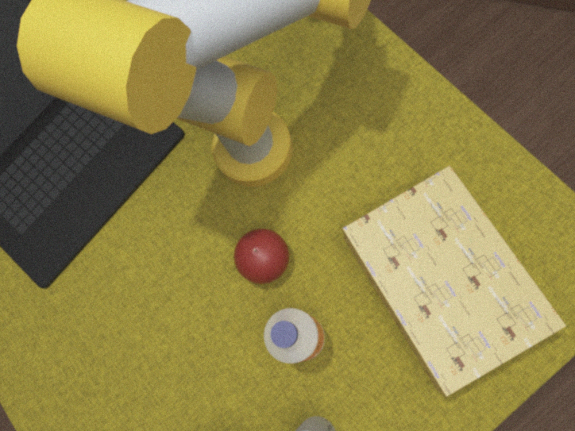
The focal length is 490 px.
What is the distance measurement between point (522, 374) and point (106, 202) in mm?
668

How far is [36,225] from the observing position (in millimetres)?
813

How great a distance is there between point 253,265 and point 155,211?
0.220m

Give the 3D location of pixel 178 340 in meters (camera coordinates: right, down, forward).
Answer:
(-0.163, 0.188, 0.738)

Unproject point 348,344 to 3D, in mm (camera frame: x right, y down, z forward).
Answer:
(87, 183, 699)

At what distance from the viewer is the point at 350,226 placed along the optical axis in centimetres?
66.1

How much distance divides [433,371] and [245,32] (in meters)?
0.444

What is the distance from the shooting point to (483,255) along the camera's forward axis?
624 millimetres

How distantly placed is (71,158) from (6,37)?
0.204 m

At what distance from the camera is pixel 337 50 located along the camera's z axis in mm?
824

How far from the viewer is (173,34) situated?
1.293ft

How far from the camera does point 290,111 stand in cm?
80.8

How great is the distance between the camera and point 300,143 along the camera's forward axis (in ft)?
2.594

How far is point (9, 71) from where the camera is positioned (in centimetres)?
79.8

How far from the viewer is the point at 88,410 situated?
2.401 ft

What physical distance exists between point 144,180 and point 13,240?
23.6cm

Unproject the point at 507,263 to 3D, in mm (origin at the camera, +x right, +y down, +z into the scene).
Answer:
(278, 61, 617)
